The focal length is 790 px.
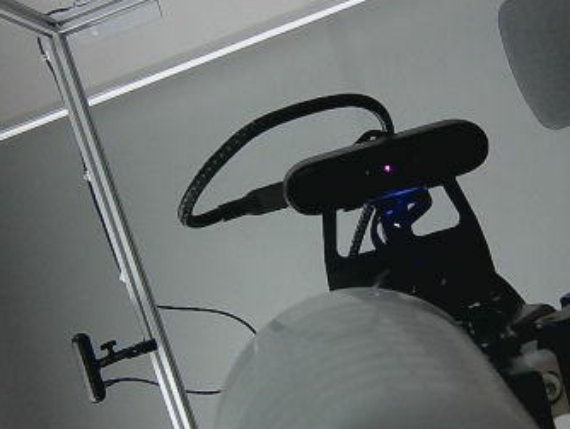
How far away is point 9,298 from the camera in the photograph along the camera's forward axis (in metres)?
2.853

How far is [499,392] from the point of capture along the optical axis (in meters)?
0.140

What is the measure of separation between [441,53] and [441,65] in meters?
0.039

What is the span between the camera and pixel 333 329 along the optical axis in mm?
167

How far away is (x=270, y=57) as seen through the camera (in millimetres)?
2680

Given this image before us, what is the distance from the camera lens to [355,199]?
325mm

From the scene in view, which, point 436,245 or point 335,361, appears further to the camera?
point 436,245

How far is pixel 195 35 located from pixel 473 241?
99.76 inches

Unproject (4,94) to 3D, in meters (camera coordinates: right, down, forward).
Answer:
(-0.967, -0.414, 2.847)

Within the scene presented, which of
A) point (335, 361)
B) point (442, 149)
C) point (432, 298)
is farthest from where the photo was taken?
point (442, 149)

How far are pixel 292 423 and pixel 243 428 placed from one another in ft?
0.066

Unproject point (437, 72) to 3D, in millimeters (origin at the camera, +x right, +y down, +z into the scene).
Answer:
(498, -463, 2561)

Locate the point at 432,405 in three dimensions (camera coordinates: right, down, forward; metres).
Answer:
(0.024, 0.031, 0.129)

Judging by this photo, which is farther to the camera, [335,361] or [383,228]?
[383,228]

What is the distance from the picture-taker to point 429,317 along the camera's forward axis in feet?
0.588

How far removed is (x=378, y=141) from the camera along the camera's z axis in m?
0.325

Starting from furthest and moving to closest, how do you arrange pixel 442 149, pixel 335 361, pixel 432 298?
pixel 442 149 > pixel 432 298 > pixel 335 361

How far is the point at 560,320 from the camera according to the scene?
22.6cm

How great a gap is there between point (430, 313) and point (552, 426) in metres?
0.038

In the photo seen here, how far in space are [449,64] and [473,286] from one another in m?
2.355

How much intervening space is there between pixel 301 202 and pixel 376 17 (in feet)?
7.805

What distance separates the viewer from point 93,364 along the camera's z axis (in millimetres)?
1418
